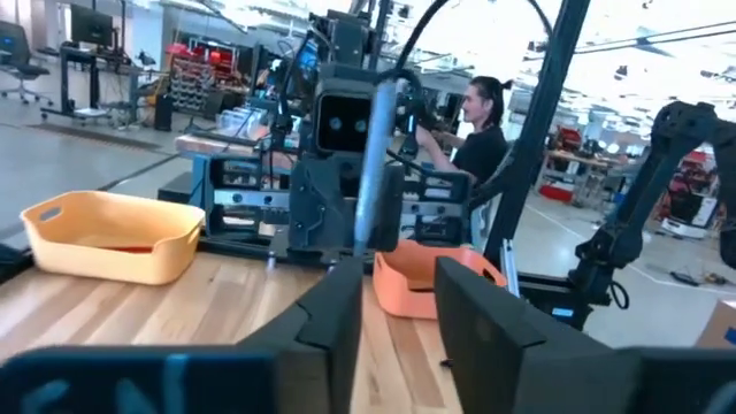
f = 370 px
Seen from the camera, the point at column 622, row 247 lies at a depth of 0.724 meters.
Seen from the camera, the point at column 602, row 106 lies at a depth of 4.414 meters.
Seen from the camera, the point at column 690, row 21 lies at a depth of 3.756 meters.
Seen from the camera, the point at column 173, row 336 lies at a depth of 0.432 meters.
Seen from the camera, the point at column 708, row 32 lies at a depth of 3.834 meters.
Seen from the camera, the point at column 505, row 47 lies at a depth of 4.085 meters.
